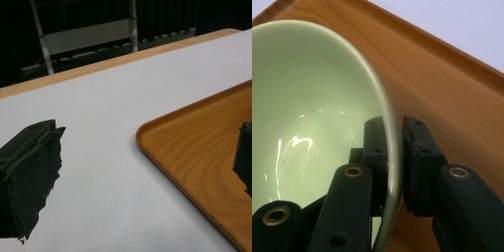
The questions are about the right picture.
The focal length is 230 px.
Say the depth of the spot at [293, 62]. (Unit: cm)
12.5 cm
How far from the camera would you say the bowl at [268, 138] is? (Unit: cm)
15.9 cm
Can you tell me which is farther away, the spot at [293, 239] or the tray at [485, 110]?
the tray at [485, 110]
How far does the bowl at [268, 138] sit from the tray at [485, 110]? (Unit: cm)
15.0 cm
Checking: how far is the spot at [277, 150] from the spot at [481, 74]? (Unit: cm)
15.2 cm
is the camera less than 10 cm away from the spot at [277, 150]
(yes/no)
no
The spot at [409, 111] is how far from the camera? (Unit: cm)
16.6 cm
